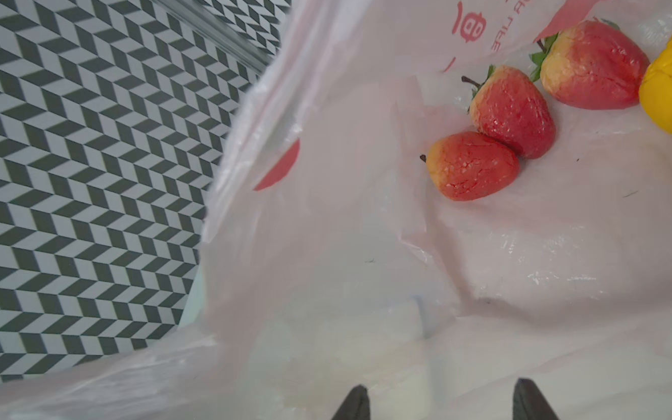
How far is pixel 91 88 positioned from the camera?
0.594 m

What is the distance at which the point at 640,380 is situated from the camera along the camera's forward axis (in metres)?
0.160

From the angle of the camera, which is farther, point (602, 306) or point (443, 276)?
point (443, 276)

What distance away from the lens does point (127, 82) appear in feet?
2.025

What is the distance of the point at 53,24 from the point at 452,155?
0.608m

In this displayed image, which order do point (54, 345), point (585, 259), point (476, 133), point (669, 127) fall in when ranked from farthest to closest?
1. point (54, 345)
2. point (476, 133)
3. point (585, 259)
4. point (669, 127)

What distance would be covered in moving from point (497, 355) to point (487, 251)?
6.9 centimetres

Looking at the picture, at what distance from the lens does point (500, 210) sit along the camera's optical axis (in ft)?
0.808

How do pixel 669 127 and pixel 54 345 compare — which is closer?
pixel 669 127

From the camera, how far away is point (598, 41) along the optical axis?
18.4cm

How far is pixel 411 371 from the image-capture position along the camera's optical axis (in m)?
0.266

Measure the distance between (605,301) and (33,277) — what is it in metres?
0.701

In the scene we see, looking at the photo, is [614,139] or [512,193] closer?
[614,139]

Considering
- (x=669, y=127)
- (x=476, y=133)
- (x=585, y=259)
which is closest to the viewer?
(x=669, y=127)

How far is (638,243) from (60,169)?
0.708 meters

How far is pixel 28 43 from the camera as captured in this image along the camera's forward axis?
1.800 feet

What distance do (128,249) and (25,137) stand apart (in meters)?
0.194

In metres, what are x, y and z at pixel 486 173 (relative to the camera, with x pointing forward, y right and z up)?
(0.231, 0.110, 0.025)

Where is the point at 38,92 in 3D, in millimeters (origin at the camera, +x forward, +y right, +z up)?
(561, -399, 154)

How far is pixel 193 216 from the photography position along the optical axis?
0.700 metres

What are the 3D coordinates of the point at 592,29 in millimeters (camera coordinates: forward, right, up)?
(188, 166, 111)

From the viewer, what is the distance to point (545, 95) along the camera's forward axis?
9.44 inches

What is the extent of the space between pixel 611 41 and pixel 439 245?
181 millimetres
